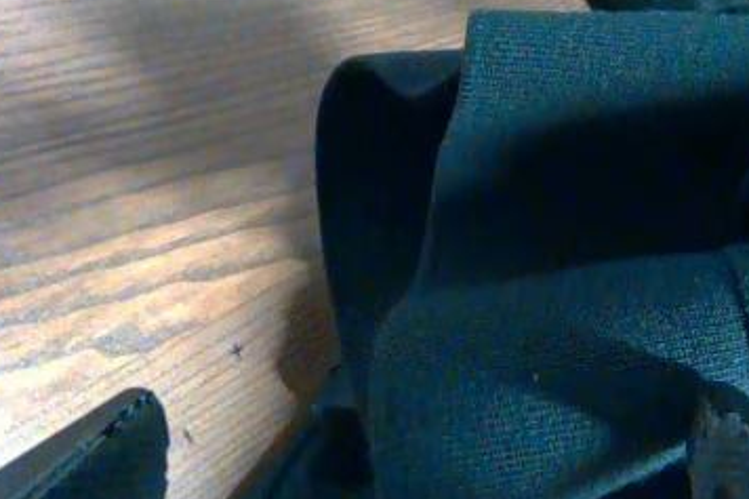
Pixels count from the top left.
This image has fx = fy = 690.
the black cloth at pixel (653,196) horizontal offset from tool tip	2 inches right
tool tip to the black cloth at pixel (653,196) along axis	2 inches
